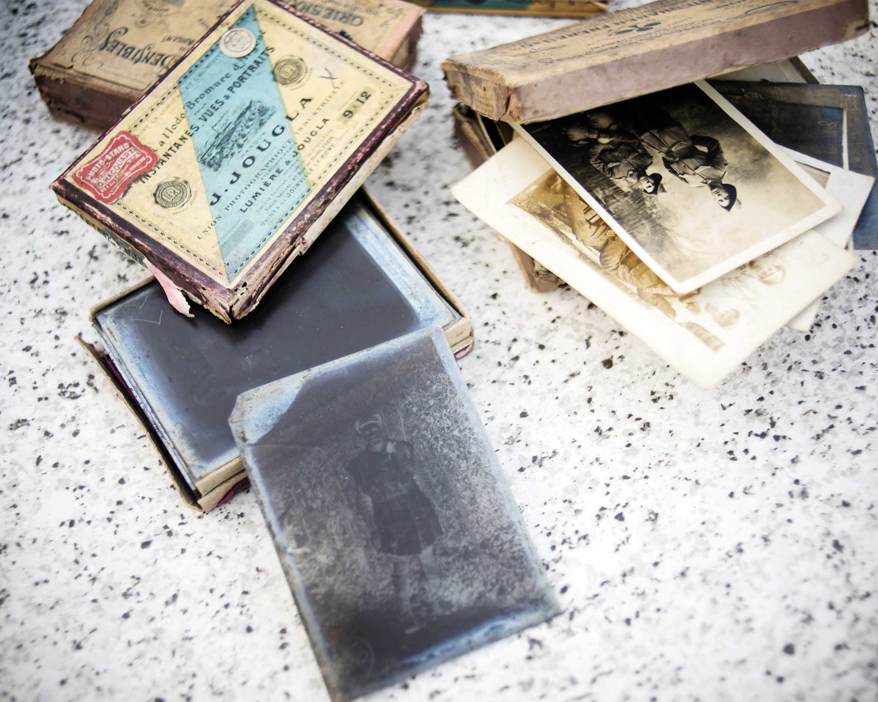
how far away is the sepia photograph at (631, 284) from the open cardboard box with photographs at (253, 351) around 16.3 cm
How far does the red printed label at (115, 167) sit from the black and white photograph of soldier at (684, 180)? around 24.9 cm
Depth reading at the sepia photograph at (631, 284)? around 34.1 cm
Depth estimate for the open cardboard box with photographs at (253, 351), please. around 34.4 cm
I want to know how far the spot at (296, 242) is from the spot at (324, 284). around 2.3 cm
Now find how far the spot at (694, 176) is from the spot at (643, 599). around 18.2 cm
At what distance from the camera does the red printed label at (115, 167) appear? around 35.5 cm
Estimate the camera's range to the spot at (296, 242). around 34.3 cm
